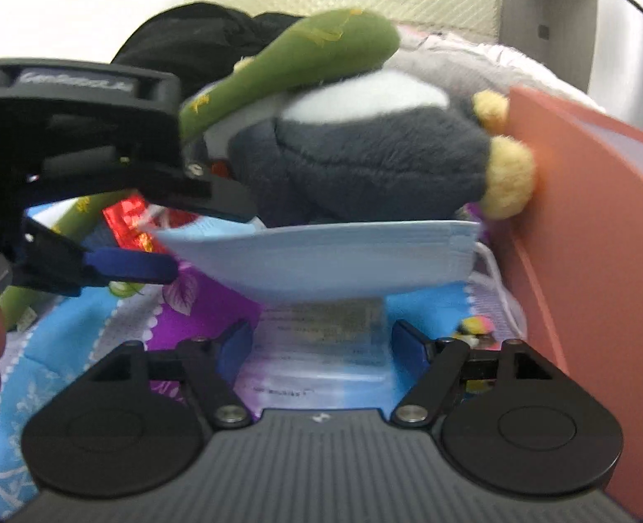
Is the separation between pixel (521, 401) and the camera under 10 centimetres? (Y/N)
Y
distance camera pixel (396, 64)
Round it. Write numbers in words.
thirty-nine centimetres
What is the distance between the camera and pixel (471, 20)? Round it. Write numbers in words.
one hundred seventeen centimetres
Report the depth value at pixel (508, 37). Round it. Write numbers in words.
one hundred eighteen centimetres
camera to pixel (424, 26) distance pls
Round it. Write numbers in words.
one hundred twenty-four centimetres
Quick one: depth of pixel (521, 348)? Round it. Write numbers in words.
eight centimetres
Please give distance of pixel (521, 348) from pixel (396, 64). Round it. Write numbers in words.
forty-six centimetres
